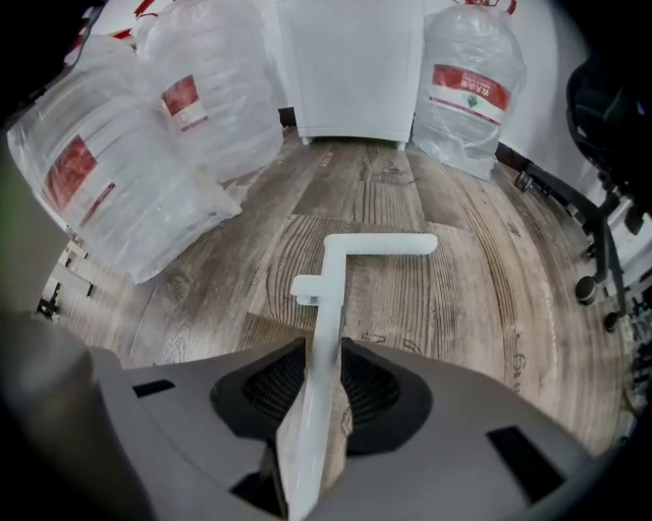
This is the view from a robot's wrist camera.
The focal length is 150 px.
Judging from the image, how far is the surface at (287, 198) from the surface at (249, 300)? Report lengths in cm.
17

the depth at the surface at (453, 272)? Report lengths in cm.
15

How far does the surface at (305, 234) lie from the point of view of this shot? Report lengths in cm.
19

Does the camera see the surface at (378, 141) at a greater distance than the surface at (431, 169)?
yes

